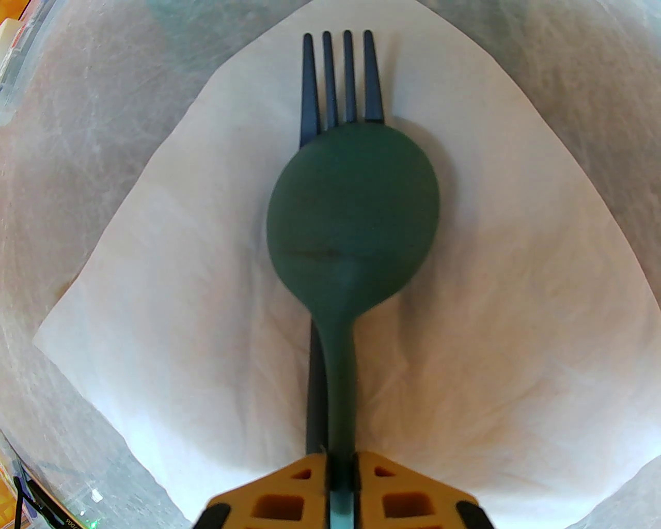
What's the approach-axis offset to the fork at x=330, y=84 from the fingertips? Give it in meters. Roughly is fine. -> 0.04m.
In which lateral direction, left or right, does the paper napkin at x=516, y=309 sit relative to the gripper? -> The paper napkin at x=516, y=309? right.
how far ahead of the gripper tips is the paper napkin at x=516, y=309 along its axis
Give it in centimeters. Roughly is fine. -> 1cm in the pointing direction.
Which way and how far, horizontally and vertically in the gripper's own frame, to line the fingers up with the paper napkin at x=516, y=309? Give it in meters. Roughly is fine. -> It's 0.04m to the right and 0.04m up in the gripper's frame.
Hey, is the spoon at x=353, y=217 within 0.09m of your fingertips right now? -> yes
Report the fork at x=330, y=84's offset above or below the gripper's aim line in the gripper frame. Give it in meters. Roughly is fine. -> The TCP, moving up or down in the gripper's frame to center on the fork at x=330, y=84, needs to go 0.09m up.
